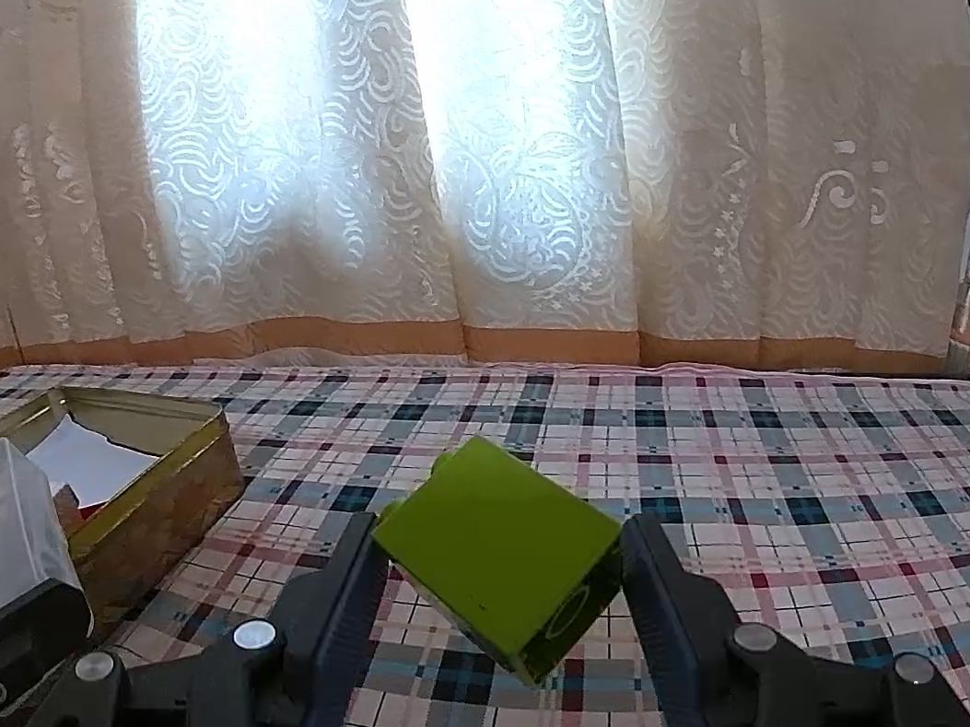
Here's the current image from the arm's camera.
Prompt: With respect to the lime green block at 521,561, where is the woven checked cloth at 874,520 in depth from the camera: farther or closer?
Response: farther

Prompt: Given a 3 centimetres finger opening, is the lime green block at 521,561 narrow enough? Answer yes or no.
Response: no

Prompt: Would a person carrying the woven checked cloth at 874,520 over to the lime green block at 521,561 have to move it toward the right or the left side of the photo?
Response: left

